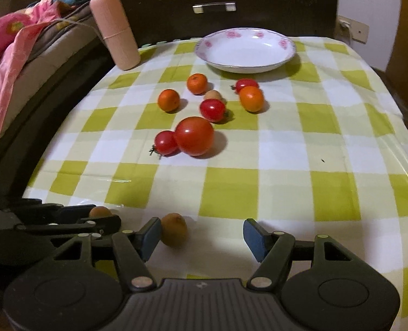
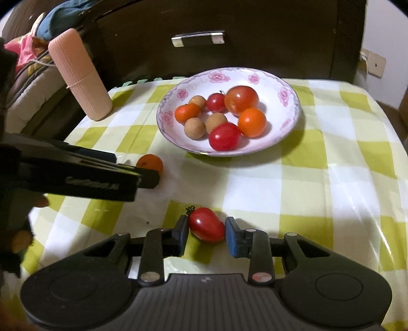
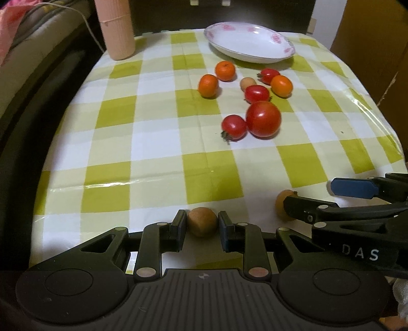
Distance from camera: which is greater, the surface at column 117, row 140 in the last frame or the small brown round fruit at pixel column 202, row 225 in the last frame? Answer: the surface at column 117, row 140 in the last frame
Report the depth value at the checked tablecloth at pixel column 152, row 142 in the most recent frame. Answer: ~8.4 inches
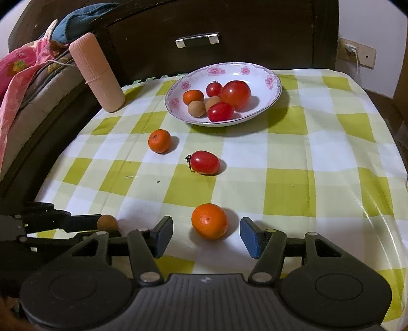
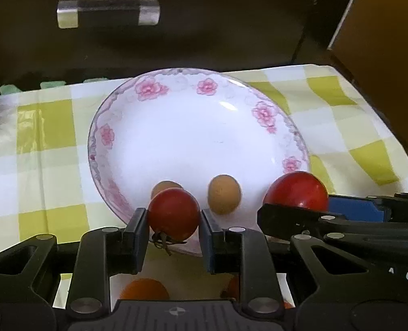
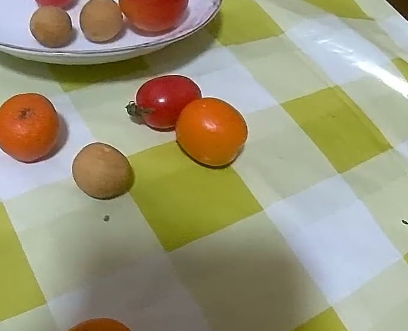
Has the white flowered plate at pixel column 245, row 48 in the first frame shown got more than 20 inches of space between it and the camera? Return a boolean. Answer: false
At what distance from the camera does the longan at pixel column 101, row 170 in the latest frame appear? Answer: ~7.8 inches
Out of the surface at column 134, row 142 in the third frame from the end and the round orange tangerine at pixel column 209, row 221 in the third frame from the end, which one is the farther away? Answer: the surface at column 134, row 142 in the third frame from the end
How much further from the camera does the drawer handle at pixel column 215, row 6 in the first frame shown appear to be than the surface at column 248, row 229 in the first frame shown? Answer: ~8.5 inches
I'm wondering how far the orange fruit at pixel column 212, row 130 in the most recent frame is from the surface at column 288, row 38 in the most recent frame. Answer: ~5.7 inches
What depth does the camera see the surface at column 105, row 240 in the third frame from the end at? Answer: ~3.0 inches
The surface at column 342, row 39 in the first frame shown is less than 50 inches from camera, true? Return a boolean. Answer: true
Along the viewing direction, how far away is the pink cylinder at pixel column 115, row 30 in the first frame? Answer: ~12.2 inches
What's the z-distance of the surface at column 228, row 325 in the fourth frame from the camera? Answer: ~1.5 inches
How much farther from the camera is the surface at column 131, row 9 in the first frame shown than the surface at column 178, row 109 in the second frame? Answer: 5.9 inches
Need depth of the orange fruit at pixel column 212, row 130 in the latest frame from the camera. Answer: ~8.5 inches
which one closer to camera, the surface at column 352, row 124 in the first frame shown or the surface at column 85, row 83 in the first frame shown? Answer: the surface at column 352, row 124 in the first frame shown
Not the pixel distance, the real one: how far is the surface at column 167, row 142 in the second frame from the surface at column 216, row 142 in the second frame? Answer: ~3.3 inches
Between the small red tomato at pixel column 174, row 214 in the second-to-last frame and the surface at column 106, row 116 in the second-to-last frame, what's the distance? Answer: ~5.1 inches
